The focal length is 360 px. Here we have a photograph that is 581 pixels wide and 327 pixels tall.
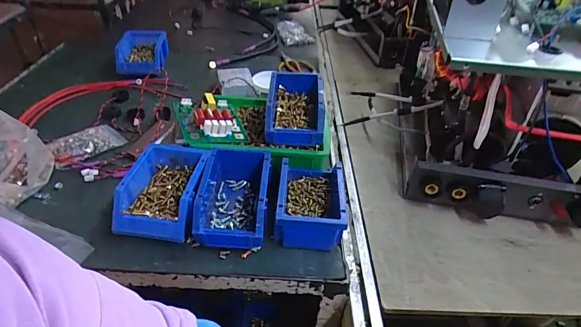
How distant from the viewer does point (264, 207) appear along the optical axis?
1.700 ft

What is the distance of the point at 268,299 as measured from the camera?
2.795 ft

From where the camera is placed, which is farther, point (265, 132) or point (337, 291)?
point (265, 132)

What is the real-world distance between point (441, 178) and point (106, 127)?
66.0 centimetres

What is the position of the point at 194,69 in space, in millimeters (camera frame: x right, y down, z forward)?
(-277, -271, 1047)

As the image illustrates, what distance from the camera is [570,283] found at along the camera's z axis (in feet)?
1.825

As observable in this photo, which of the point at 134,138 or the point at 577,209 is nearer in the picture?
the point at 577,209

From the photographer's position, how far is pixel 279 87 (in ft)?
2.363

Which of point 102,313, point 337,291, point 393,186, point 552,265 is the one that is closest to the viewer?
point 102,313

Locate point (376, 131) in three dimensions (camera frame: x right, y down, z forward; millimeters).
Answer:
(200, -75, 837)

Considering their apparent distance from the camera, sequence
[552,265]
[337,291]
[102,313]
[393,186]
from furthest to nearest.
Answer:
[393,186] → [552,265] → [337,291] → [102,313]

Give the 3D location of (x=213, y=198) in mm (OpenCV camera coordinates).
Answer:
(-130, 59, 610)

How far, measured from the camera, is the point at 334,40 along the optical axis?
1295mm

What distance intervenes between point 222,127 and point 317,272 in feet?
0.975

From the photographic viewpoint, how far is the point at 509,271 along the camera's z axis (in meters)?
0.563

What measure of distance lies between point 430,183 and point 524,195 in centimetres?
15.0

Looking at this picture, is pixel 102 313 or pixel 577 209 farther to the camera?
pixel 577 209

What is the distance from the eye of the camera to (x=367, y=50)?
116.6 centimetres

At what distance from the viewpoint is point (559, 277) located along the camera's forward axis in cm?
56.4

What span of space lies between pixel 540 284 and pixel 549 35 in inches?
14.50

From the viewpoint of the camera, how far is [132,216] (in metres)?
0.527

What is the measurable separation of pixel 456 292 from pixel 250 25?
1.154 metres

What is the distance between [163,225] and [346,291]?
0.920 ft
